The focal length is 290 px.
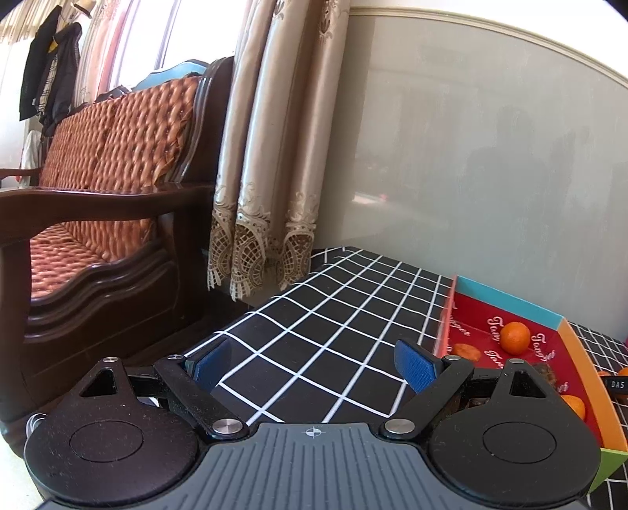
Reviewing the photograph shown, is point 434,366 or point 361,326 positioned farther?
point 361,326

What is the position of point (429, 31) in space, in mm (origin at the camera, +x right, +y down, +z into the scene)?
(229, -474, 399)

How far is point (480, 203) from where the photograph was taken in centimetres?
46.2

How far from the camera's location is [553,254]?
0.41m

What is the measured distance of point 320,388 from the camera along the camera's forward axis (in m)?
0.20

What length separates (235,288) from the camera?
53.9cm

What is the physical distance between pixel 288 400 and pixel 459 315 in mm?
239

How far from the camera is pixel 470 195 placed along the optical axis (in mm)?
467

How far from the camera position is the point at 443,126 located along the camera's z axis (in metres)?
0.46

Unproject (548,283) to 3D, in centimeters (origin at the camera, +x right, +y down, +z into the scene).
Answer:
(44.5, 2.4, 42.6)

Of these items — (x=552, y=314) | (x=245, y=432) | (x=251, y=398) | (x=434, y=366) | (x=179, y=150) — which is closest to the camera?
(x=245, y=432)

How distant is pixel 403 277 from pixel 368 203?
0.628 feet

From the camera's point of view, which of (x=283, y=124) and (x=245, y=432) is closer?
(x=245, y=432)

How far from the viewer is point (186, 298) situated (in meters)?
0.61

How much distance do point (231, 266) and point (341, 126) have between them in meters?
0.35

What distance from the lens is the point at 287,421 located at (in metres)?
0.16

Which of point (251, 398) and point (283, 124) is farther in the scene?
point (283, 124)

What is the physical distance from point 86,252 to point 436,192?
904mm

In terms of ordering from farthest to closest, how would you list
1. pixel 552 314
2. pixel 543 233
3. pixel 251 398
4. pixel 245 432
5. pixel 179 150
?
pixel 179 150, pixel 543 233, pixel 552 314, pixel 251 398, pixel 245 432

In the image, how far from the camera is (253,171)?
471 millimetres

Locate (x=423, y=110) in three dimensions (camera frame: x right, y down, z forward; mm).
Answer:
(205, -300, 462)

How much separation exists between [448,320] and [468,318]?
14.1cm

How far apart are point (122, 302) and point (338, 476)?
0.56m
